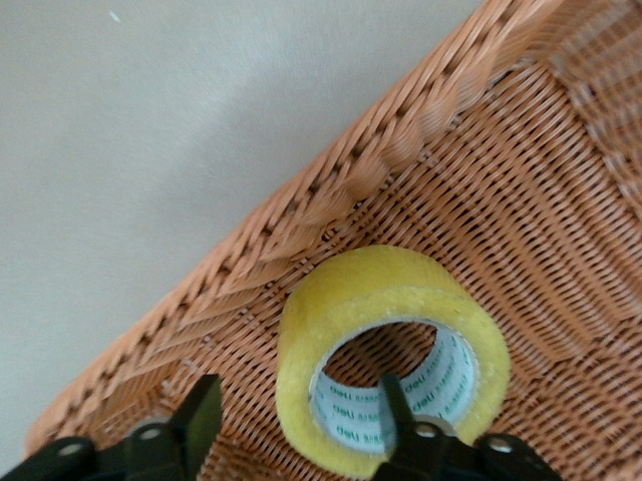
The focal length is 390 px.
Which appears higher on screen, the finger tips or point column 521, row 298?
point column 521, row 298

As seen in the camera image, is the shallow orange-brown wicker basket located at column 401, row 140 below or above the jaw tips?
above

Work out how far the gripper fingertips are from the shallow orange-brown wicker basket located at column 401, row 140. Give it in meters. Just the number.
0.111

